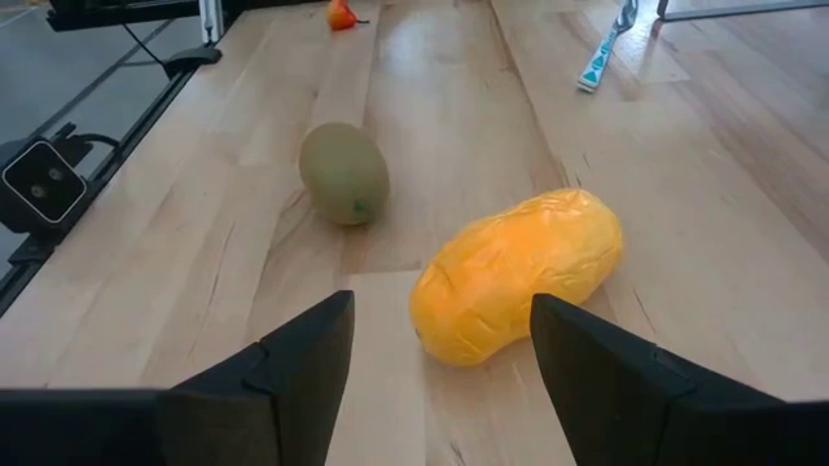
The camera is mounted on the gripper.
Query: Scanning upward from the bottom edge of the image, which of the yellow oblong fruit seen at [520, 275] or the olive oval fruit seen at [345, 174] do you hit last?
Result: the olive oval fruit
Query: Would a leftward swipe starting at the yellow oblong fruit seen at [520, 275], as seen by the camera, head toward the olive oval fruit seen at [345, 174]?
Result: yes
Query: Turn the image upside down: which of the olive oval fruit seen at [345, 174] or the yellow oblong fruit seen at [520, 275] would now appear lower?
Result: the olive oval fruit
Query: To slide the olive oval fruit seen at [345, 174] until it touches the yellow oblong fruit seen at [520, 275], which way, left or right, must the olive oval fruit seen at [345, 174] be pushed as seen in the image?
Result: right
